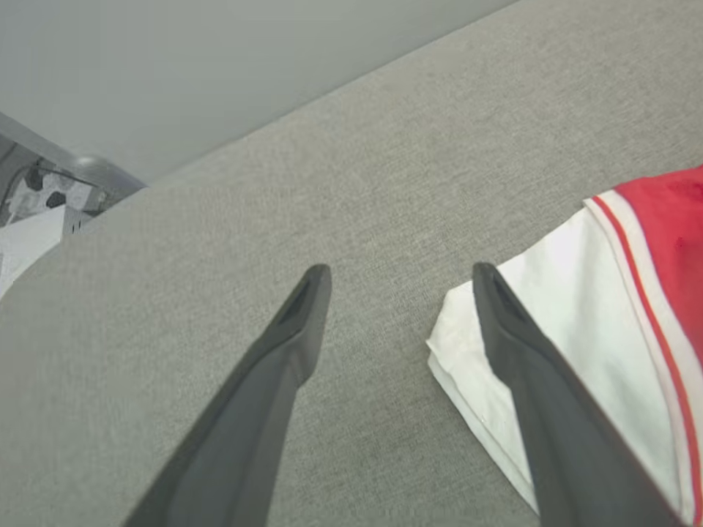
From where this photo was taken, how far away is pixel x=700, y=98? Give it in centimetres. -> 18.3 cm
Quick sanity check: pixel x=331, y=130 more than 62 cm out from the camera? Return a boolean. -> False
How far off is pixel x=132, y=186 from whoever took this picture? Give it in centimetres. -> 56.3 cm
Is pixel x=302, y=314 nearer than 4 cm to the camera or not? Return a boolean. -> False
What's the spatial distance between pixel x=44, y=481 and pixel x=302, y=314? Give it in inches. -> 10.4 in
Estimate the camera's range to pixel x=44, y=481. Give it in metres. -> 0.234 m
